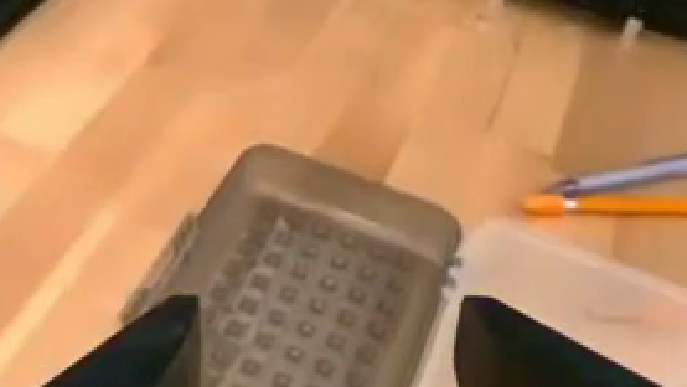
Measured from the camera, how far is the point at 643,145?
593mm

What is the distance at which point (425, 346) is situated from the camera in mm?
432

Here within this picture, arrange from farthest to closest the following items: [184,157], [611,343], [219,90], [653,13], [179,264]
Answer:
[653,13] > [219,90] > [184,157] > [611,343] > [179,264]

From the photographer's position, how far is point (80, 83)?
53.9 cm

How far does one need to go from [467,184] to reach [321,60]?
0.150 metres

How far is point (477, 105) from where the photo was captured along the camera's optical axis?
59.2 centimetres

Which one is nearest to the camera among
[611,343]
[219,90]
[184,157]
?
[611,343]

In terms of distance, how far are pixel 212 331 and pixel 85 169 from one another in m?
0.143

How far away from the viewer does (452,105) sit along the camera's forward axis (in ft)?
1.927

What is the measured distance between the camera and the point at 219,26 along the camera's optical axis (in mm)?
611

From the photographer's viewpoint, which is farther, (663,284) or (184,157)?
(184,157)

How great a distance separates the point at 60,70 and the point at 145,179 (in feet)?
0.399

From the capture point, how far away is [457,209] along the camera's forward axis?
51.6 cm

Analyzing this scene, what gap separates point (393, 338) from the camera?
1.421 ft

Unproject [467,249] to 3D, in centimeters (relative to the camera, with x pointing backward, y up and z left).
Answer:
(-45.6, -3.1, -6.7)

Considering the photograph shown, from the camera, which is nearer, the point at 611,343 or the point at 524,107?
the point at 611,343

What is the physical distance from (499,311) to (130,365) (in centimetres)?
4.7

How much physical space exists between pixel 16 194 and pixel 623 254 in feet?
1.218

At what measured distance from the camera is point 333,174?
47.7 centimetres

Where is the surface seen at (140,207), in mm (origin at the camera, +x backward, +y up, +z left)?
(-472, -8, 123)

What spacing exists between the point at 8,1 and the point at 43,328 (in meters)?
0.278

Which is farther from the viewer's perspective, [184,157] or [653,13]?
[653,13]

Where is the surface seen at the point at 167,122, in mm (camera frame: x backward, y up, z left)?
(-526, 47, 118)
